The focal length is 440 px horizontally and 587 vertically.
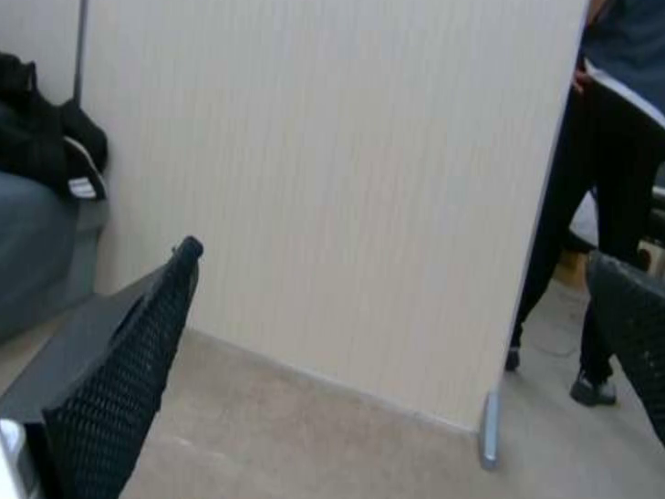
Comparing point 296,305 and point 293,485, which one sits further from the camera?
point 296,305

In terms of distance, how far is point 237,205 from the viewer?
129.8 centimetres

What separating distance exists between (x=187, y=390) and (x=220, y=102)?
0.59 m

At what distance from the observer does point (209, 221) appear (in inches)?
51.92

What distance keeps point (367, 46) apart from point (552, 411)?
1.14 m

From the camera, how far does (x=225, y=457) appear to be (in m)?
0.94

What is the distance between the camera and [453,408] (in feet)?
4.15

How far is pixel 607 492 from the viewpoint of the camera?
46.01 inches

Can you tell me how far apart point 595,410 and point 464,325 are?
82.6 cm

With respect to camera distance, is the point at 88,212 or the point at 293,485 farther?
the point at 88,212

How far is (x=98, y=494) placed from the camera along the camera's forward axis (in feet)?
0.26

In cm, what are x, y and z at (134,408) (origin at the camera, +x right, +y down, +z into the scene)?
(-3.9, 2.3, 9.0)

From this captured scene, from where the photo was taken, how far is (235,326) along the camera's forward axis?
1347 mm

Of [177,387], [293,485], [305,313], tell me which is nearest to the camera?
[293,485]

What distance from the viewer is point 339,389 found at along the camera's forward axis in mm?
1302

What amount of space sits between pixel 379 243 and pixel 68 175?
0.81m

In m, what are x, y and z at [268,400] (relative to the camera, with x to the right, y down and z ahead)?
(-0.164, 0.294, 1.165)

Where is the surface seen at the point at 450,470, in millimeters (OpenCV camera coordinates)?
(295, 416, 1091)

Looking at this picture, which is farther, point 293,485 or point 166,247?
point 166,247

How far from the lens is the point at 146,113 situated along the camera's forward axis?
1309 mm

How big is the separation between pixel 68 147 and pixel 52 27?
29.8cm

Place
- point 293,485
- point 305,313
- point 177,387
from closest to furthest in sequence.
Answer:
point 293,485 → point 177,387 → point 305,313

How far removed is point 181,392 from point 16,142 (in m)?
0.59
